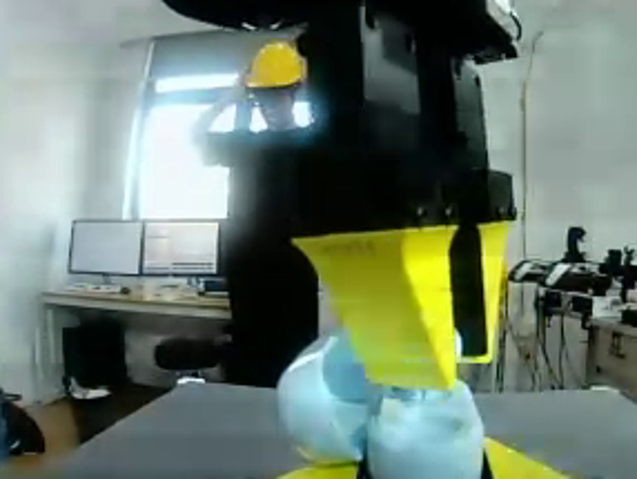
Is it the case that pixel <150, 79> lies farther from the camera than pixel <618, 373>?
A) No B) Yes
B
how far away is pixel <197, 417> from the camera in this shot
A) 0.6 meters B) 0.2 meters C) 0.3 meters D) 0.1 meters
A
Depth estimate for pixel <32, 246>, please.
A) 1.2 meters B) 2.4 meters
B
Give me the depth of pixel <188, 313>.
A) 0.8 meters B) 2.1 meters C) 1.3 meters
B
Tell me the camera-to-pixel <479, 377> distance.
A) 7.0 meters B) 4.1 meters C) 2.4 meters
C
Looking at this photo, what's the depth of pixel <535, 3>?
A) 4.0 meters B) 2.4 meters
B
